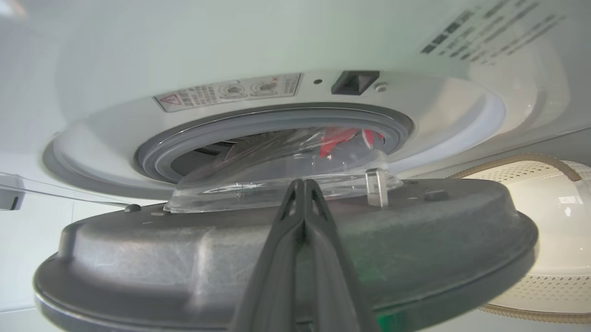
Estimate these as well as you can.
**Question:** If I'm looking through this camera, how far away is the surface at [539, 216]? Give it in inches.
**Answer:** About 15 in.

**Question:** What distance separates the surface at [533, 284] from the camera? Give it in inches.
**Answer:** About 14 in.

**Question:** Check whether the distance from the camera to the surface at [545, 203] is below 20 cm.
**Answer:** No.

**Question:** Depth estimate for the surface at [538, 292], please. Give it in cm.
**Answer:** About 35 cm.

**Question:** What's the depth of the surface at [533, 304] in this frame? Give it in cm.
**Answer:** About 34 cm.

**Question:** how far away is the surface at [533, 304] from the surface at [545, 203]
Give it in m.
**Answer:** About 0.17 m.

